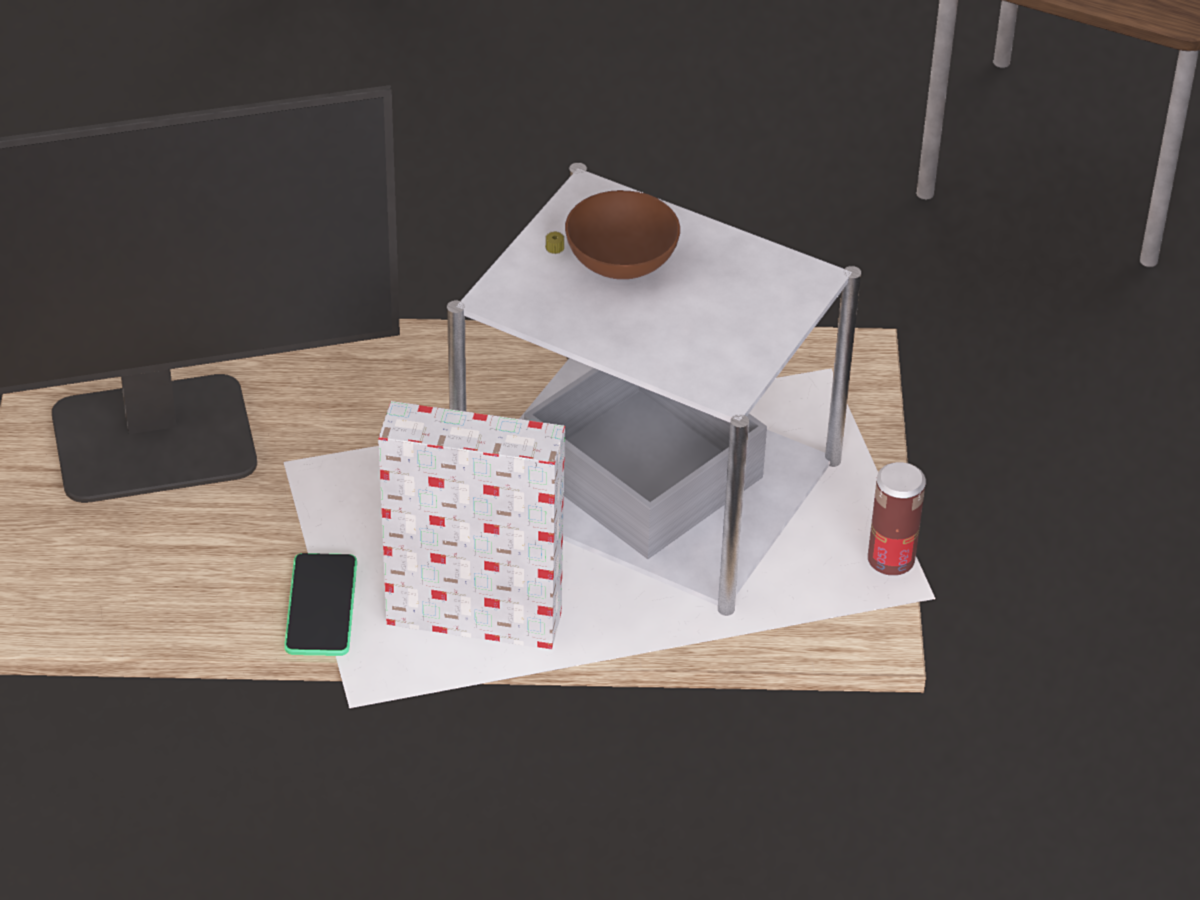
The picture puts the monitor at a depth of 3.5 metres.
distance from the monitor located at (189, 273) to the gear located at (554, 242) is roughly 0.4 metres
